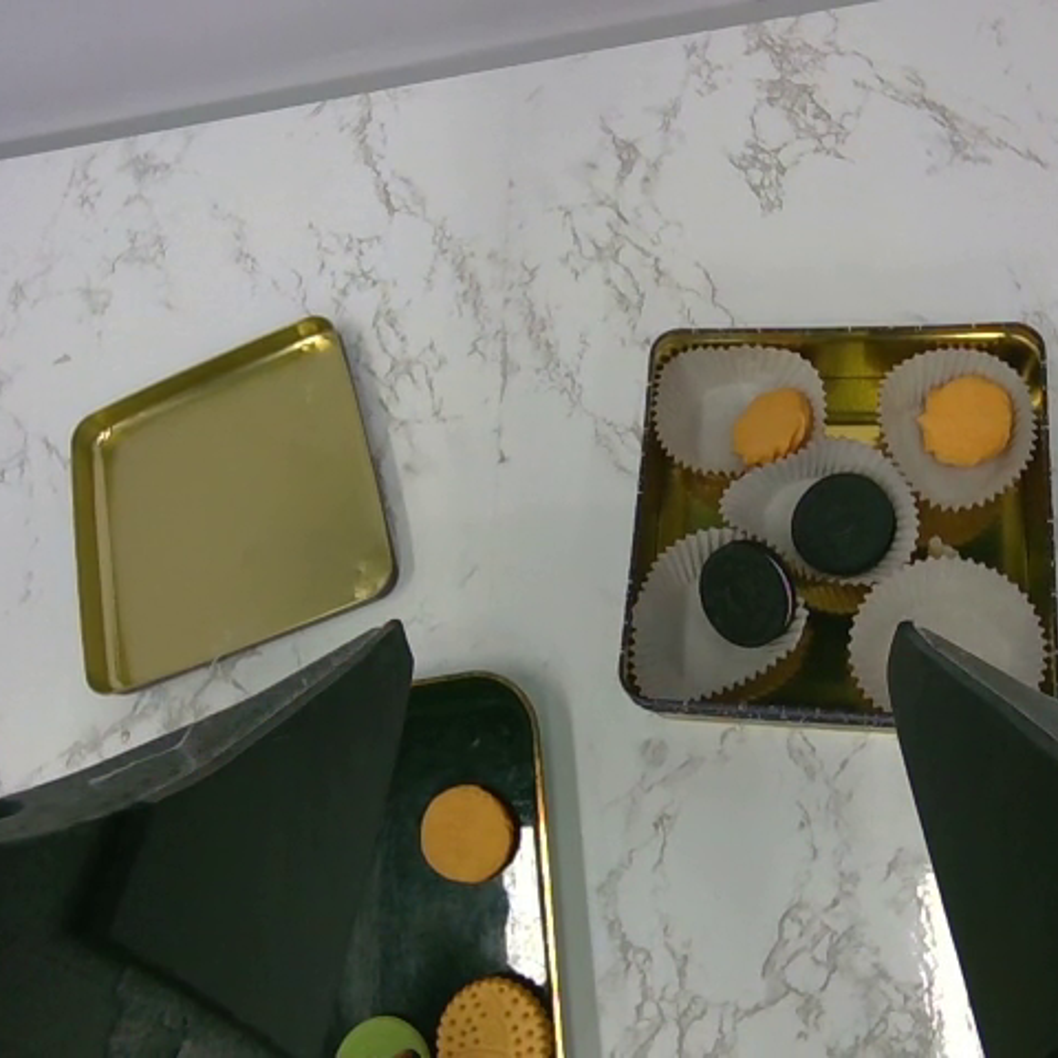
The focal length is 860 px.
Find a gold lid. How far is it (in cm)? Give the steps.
Pixel: (230, 503)
Opposite edges: (76, 558), (368, 450)
Apparent span = √((368 − 76)² + (558 − 450)²) = 311 px
Real span ≈ 17.4 cm
Distance from the camera = focal length × real span ÷ apparent span = 860 × 17.4 ÷ 311 = 48.1 cm
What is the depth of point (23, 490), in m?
0.51
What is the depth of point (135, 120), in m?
0.60
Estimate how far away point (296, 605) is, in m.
0.45
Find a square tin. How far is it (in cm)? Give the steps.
Pixel: (638, 574)
Opposite edges: (635, 531), (1052, 524)
Apparent span = √((1052 − 635)² + (531 − 524)²) = 417 px
Real span ≈ 17.3 cm
Distance from the camera = focal length × real span ÷ apparent span = 860 × 17.3 ÷ 417 = 35.7 cm
